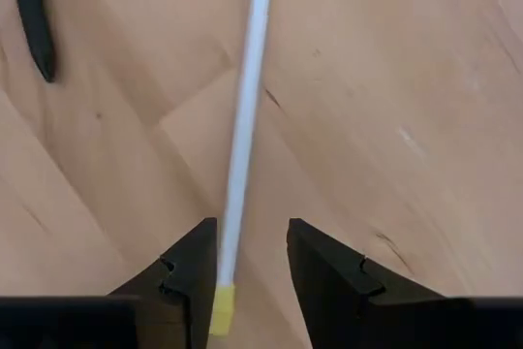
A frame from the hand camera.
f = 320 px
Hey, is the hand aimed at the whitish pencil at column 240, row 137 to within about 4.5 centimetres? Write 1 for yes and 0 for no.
1
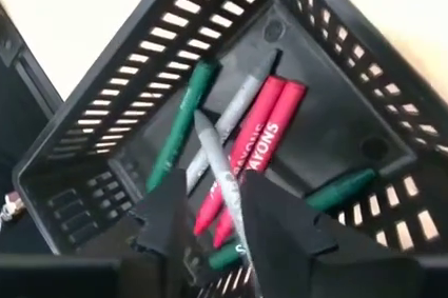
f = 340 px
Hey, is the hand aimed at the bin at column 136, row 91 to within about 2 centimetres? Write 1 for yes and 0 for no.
0
